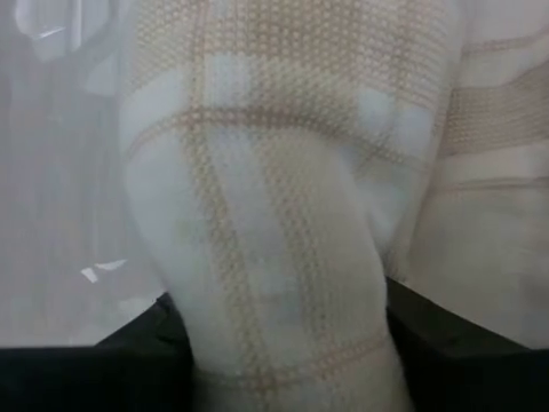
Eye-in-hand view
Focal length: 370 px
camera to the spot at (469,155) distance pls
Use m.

About 0.11 m.

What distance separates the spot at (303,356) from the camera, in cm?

6 cm.

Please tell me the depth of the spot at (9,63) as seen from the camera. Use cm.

It's about 25 cm away.

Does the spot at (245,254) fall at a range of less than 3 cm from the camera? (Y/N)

N.

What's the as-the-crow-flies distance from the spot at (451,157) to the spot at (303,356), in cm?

Looks like 8 cm.

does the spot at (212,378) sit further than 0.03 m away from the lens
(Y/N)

Y.

